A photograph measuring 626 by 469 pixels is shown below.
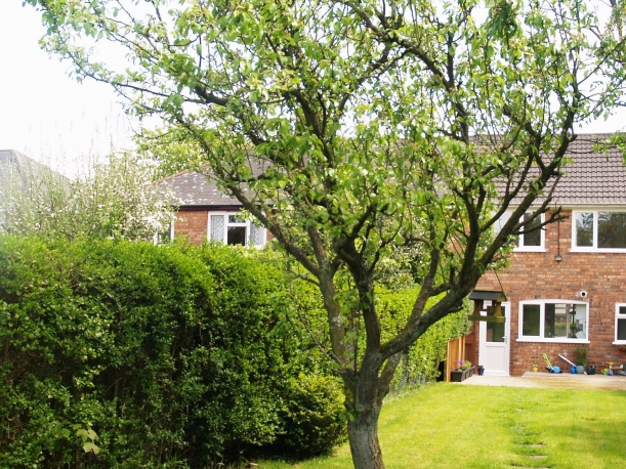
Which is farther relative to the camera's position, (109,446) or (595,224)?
(595,224)

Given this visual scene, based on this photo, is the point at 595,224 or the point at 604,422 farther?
the point at 595,224

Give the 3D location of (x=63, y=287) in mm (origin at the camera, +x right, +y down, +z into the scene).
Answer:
(-1856, 400, 6186)

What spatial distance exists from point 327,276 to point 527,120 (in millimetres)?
2214

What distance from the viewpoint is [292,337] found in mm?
10091

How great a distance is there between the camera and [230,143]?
22.1 ft

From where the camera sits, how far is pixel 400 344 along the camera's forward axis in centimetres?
681

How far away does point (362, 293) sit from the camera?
22.2ft

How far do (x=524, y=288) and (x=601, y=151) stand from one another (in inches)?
777

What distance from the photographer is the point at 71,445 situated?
6479 mm

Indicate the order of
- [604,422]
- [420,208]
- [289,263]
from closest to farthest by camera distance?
1. [420,208]
2. [289,263]
3. [604,422]

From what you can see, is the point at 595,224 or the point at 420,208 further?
the point at 595,224

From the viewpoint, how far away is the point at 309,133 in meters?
5.79

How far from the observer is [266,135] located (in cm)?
668

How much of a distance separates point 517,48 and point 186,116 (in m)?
2.77

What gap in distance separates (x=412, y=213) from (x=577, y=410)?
34.4 ft

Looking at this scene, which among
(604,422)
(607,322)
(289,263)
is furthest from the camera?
(607,322)

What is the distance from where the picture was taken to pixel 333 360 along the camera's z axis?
7110 mm

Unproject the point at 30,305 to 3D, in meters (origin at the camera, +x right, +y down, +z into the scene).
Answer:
(-1.97, 0.50, 5.81)

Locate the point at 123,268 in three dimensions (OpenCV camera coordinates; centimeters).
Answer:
(-159, 29, 695)

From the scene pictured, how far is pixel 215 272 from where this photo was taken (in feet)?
29.0

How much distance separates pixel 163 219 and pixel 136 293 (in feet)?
49.3

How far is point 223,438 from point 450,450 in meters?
3.61
